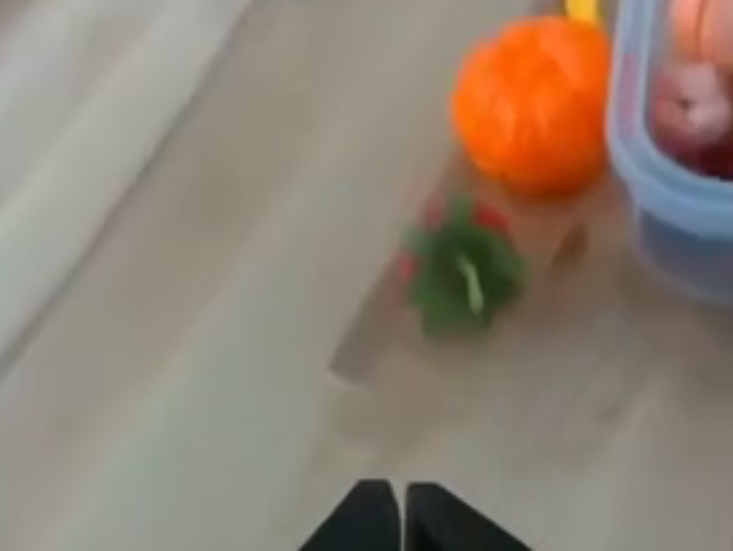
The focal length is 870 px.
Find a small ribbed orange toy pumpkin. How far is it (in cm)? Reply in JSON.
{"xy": [531, 100], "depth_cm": 24.3}
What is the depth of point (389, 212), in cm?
27.5
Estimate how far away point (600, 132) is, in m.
0.243
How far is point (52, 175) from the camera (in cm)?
30.1
